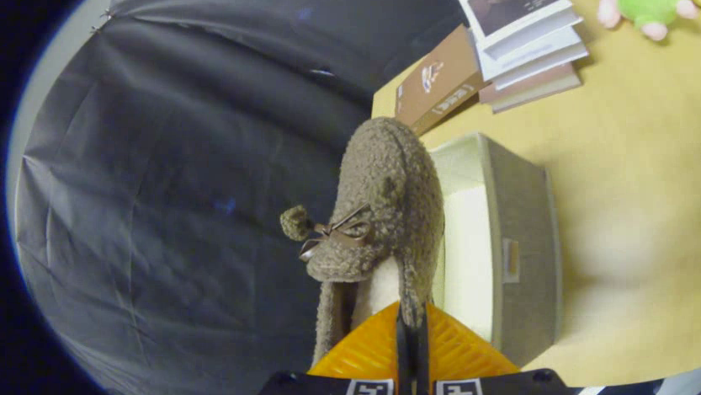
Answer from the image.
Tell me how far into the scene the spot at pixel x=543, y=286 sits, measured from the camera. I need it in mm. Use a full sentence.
In this image, the depth of the spot at pixel x=543, y=286 is roughly 228 mm.
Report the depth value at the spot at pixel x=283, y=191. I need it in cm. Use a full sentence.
The distance from the camera to the spot at pixel x=283, y=191 is 83.7 cm.
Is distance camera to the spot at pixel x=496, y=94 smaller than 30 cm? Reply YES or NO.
NO
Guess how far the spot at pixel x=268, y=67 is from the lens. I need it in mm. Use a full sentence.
The spot at pixel x=268, y=67 appears at a camera distance of 840 mm.
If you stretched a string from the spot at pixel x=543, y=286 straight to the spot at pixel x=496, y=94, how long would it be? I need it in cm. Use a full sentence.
In the real scene, the spot at pixel x=543, y=286 and the spot at pixel x=496, y=94 are separated by 34.4 cm, point to point.
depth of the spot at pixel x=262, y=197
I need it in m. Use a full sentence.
In camera coordinates, the spot at pixel x=262, y=197 has a depth of 0.804 m.
